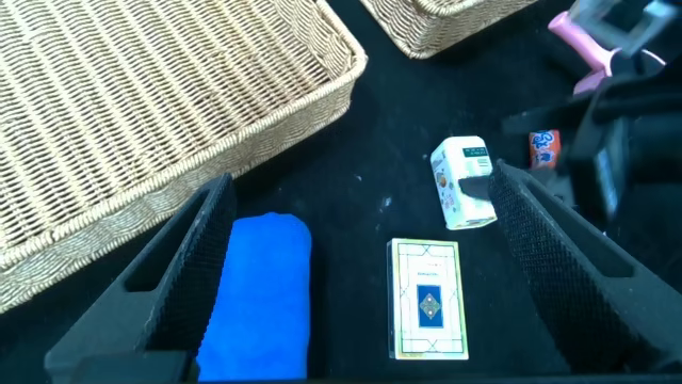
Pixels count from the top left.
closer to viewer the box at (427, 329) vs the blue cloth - The blue cloth
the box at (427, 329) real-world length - 0.093 m
